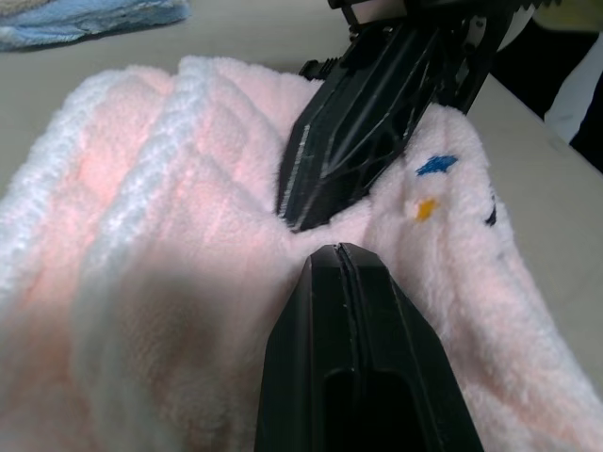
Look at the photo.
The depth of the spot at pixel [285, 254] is 9.3 centimetres.
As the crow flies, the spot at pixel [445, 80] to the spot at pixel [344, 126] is 4.7 centimetres.
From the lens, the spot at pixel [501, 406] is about 6.6 centimetres away.
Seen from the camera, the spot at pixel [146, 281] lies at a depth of 7.5 centimetres.
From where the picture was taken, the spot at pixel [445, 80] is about 12.5 centimetres away.
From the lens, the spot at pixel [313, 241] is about 9.8 centimetres away.
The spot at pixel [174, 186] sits 8.9 centimetres from the camera.
